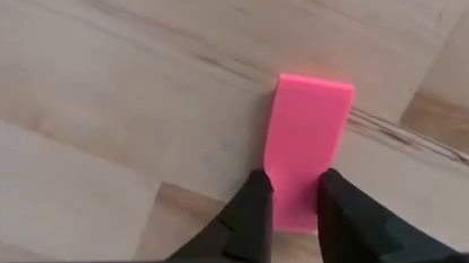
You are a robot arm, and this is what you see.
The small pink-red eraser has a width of 0.019 m.
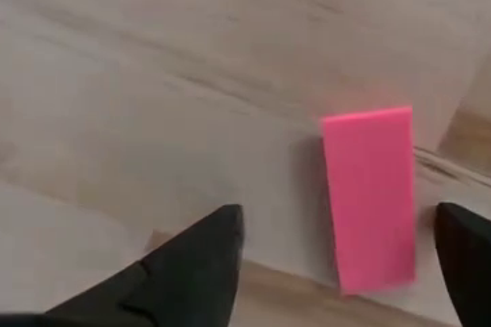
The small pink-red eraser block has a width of 0.019 m.
